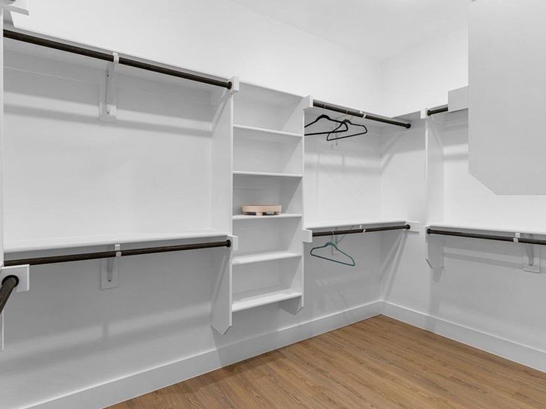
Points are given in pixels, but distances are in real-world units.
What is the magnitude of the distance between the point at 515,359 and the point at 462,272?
28.2 inches

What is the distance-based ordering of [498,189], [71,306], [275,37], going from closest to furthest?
[498,189] → [71,306] → [275,37]

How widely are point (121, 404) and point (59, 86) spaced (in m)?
1.92

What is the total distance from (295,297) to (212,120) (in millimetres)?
1441

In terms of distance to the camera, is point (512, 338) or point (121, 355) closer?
point (121, 355)

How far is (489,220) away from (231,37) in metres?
2.60

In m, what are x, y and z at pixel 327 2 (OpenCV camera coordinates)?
(0.41, -1.57, 2.45)

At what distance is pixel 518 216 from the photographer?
2.63 meters

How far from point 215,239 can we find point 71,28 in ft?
4.98

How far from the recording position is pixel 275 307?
2.63 metres

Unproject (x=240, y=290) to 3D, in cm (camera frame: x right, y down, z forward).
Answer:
(-26, 66, 243)

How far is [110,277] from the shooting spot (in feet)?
6.07

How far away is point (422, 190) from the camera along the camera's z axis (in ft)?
10.2

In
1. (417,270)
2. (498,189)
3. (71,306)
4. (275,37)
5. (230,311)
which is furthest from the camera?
(417,270)

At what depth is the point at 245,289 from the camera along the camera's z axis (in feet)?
8.05

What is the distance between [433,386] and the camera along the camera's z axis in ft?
7.22

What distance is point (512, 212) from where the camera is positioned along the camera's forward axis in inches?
105

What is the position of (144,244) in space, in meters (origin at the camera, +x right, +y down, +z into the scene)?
(-0.74, 0.23, 1.76)

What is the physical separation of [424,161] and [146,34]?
2630 millimetres

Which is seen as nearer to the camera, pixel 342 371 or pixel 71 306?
pixel 71 306

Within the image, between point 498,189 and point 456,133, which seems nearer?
point 498,189

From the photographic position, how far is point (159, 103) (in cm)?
202

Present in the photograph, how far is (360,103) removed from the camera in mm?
3331
